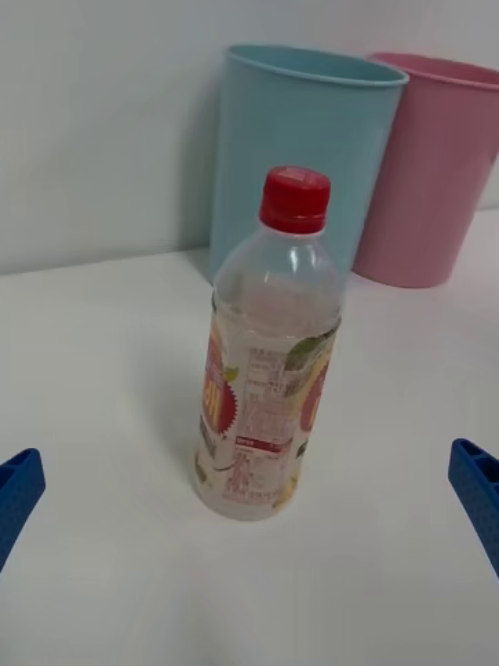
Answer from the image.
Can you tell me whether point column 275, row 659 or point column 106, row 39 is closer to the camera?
Point column 275, row 659.
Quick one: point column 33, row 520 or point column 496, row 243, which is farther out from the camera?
Point column 496, row 243.
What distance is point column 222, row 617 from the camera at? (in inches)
Approximately 11.1 inches.
